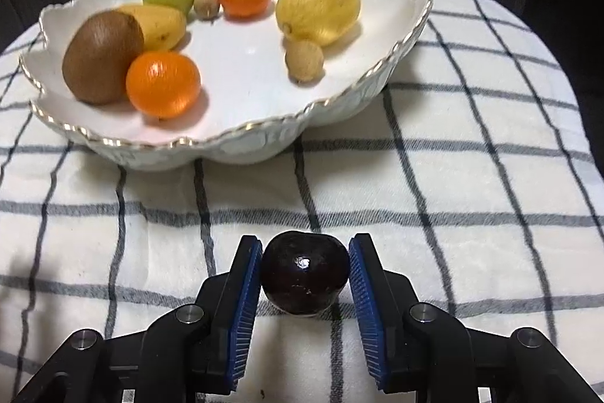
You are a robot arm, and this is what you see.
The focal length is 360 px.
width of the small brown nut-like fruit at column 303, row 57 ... 24 mm
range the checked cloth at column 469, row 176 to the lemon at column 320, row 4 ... 143 mm
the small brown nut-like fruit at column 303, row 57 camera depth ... 225 mm
